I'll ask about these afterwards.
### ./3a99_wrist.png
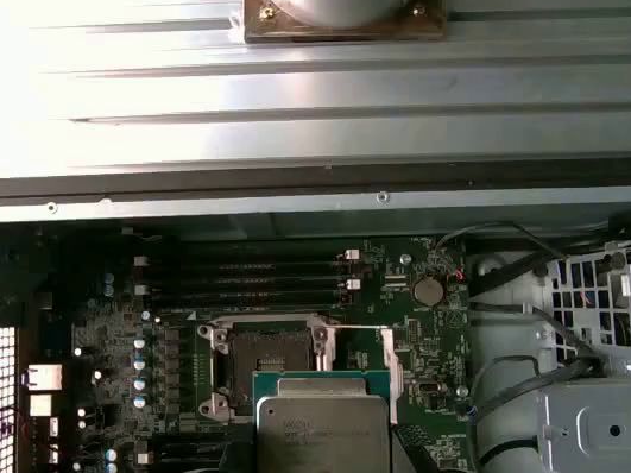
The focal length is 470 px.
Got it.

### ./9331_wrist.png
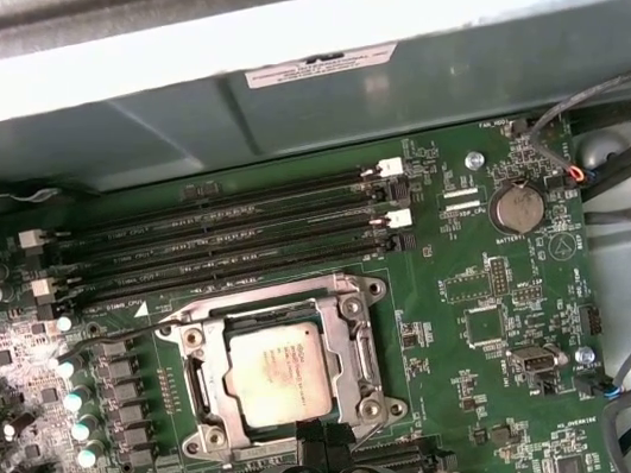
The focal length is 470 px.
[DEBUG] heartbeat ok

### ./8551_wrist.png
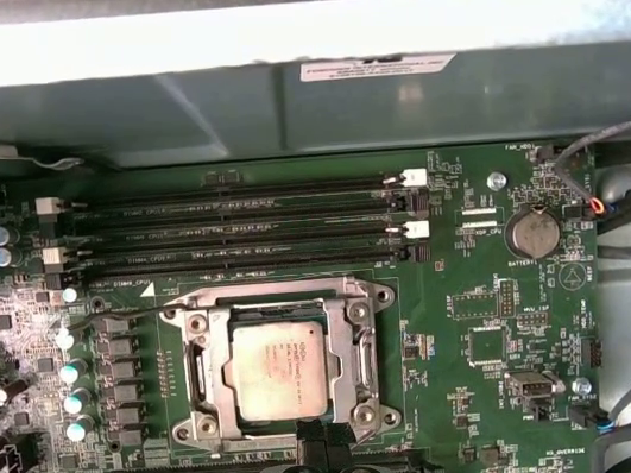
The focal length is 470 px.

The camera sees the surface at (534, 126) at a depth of 7.0 inches.
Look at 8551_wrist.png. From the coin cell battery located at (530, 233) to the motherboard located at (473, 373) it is 2.6 inches.
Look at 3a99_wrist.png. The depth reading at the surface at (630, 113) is 14.3 inches.
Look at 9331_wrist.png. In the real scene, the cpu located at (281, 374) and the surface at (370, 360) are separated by 1.5 inches, point to point.
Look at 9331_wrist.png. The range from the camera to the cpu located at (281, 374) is 7.8 inches.
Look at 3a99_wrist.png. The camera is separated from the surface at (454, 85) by 14.4 inches.
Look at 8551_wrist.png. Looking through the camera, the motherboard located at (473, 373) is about 8.3 inches away.
